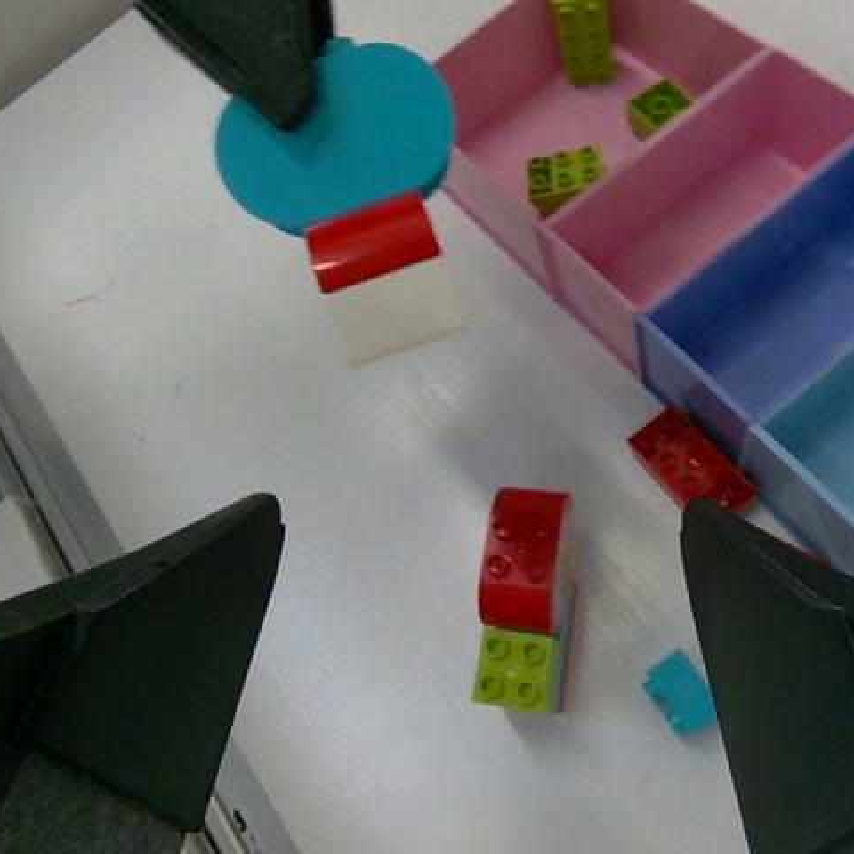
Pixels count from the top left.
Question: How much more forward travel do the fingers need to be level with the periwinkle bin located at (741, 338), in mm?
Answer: Approximately 205 mm

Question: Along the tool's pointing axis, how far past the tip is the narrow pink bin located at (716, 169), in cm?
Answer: Approximately 30.9 cm

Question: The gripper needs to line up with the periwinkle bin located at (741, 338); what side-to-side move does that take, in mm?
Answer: 136 mm to the right

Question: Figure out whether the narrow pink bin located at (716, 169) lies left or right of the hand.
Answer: Right

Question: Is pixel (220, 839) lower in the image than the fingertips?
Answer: Yes

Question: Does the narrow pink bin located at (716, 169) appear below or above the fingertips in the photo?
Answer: Above

